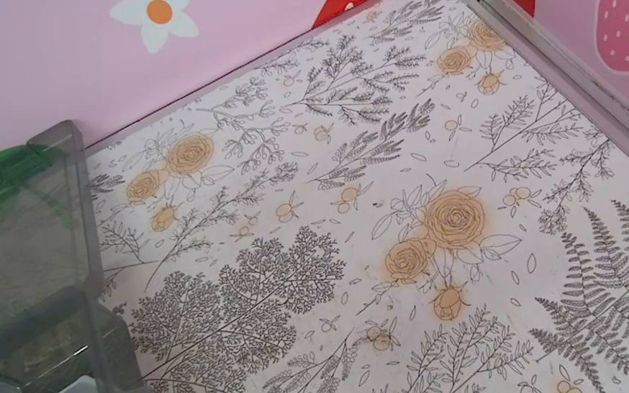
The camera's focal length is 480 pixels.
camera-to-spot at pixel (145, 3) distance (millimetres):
439
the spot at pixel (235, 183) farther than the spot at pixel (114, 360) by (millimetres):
99
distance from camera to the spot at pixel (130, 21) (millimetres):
443
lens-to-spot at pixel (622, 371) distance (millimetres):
221
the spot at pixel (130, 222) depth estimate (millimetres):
397
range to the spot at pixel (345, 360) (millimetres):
279
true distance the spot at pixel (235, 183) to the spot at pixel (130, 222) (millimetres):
82
